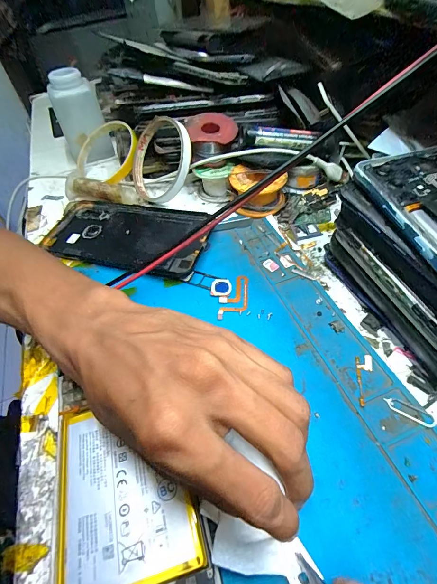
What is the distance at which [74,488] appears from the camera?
15.8cm

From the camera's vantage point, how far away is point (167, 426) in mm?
102

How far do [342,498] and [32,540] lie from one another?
0.506 ft

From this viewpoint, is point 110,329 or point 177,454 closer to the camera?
point 177,454

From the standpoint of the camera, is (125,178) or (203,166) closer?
(203,166)

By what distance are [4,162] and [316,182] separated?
5.192 feet

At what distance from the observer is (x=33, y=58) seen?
1.231m

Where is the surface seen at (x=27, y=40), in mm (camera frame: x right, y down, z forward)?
(-693, -910, 1125)

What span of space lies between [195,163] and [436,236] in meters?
0.232

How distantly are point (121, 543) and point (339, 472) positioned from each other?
11.0cm

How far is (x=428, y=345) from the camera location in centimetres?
17.6

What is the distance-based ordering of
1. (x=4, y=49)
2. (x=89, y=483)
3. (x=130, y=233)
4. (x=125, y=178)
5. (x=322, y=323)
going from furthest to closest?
(x=4, y=49) > (x=125, y=178) > (x=130, y=233) > (x=322, y=323) > (x=89, y=483)

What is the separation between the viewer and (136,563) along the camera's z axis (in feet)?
0.449

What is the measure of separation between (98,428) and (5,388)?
0.566m

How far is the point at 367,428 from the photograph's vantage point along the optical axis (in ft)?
0.564

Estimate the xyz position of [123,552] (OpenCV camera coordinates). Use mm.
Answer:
(-43, 117, 139)

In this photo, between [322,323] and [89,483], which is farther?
[322,323]

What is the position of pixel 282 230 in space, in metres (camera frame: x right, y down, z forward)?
(0.060, -0.058, 0.289)

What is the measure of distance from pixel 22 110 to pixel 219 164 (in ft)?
4.856

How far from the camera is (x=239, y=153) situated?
0.296 metres

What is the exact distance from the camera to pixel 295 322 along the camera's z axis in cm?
22.0

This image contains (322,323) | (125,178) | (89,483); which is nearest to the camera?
(89,483)

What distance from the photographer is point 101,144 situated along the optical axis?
426mm
